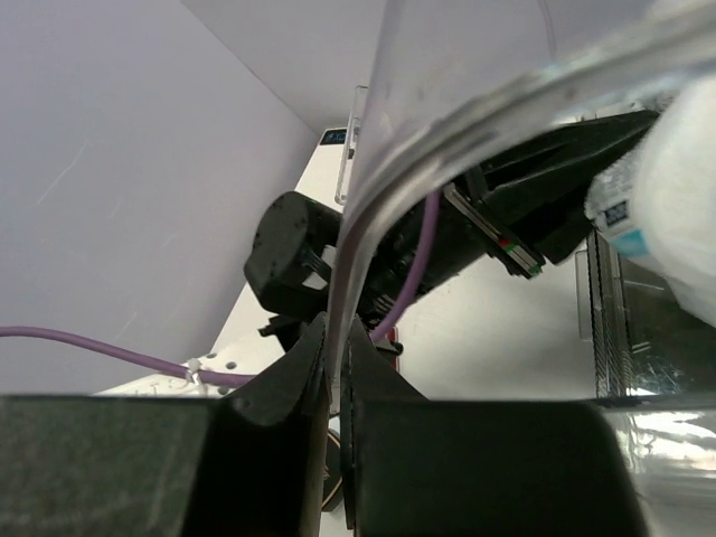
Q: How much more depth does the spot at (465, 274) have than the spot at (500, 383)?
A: The gap is 8.0 cm.
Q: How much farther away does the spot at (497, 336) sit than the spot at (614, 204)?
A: Approximately 23.6 cm.
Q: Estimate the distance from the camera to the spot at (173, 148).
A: The camera is 69.4 cm from the spot at (173, 148).
